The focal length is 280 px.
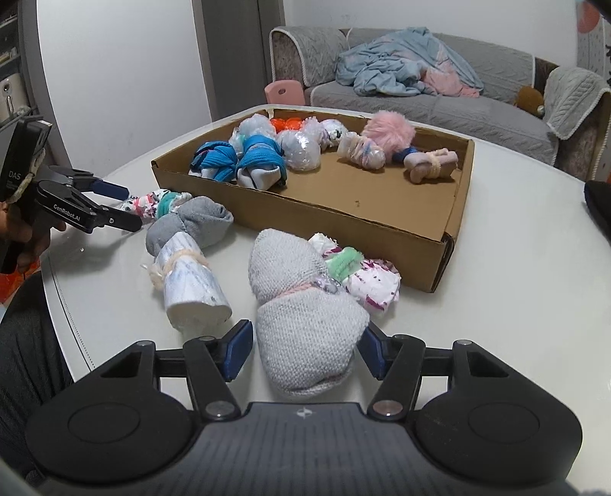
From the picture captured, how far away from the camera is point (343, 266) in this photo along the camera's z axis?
6.57 inches

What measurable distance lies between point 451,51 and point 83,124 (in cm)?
192.7

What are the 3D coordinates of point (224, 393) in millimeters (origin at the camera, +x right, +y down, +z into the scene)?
(-19, 33, 63)

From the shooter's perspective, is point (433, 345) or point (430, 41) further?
point (430, 41)

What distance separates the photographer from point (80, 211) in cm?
20.4

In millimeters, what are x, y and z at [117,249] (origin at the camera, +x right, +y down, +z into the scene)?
(-203, -11, 261)

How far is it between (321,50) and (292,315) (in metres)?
1.607

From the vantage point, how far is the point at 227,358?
9.4 centimetres

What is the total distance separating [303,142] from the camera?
0.313 metres

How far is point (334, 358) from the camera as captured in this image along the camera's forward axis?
10.6cm

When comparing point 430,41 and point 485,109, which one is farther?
point 430,41

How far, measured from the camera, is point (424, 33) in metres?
1.132

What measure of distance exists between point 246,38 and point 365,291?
7.800 ft

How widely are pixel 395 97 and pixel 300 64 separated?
51.2 cm

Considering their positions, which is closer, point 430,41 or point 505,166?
point 505,166

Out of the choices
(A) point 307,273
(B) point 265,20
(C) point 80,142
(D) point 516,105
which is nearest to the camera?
(A) point 307,273

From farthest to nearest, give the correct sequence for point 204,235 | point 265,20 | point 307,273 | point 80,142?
1. point 265,20
2. point 80,142
3. point 204,235
4. point 307,273

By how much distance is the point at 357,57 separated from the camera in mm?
1204

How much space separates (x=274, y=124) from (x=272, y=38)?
1202mm

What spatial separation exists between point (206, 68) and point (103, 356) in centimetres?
167.1

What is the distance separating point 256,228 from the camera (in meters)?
0.251

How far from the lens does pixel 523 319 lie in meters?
0.156

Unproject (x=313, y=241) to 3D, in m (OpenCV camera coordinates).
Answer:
(0.007, -0.012, 0.193)
